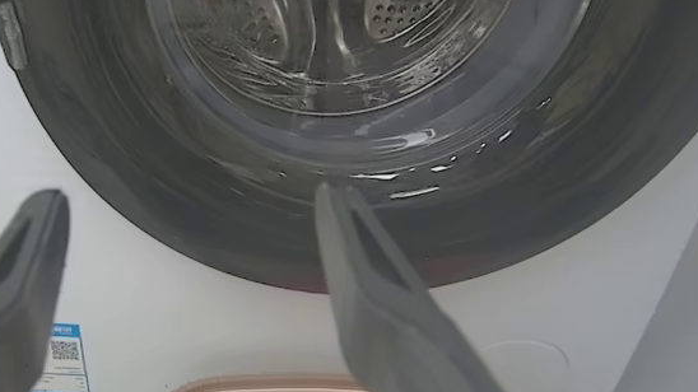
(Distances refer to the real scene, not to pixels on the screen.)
* **d(the point at 139,345, the point at 101,119):** 261 millimeters.
* **the point at 12,92 depth (from camera):** 429 millimeters.
* **the point at 462,46 camera range:** 523 millimeters.
* **deeper of the point at 101,119 and the point at 297,331:** The point at 297,331.
